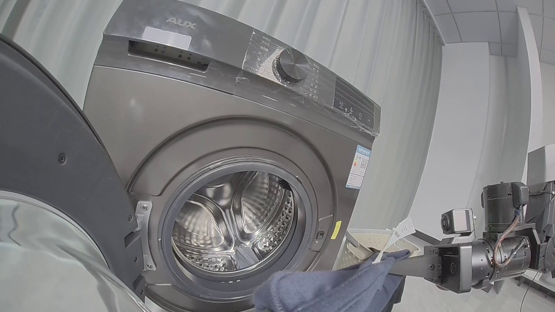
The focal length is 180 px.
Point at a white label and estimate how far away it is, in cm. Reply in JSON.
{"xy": [362, 153], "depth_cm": 45.8}
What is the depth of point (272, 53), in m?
0.261
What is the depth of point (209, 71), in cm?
22.0
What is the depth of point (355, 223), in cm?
161.1
